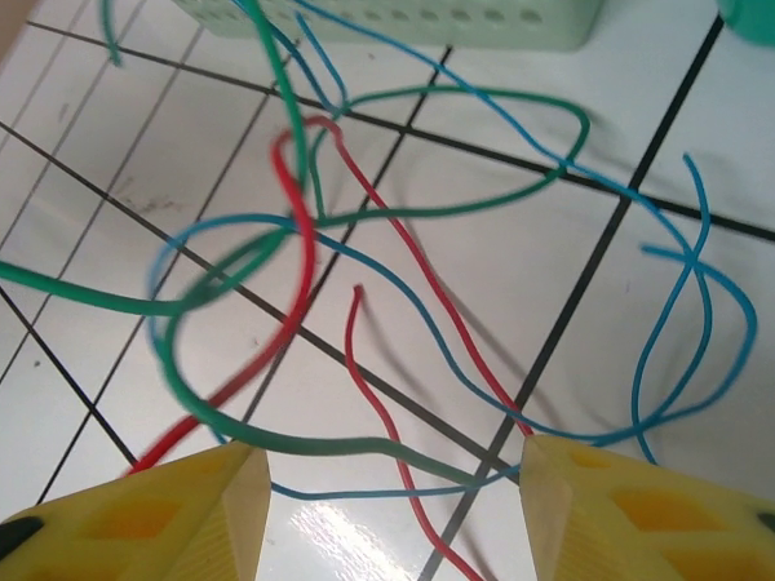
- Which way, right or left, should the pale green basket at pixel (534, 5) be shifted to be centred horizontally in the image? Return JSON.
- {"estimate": "left"}
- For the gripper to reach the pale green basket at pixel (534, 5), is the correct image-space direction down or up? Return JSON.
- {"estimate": "up"}
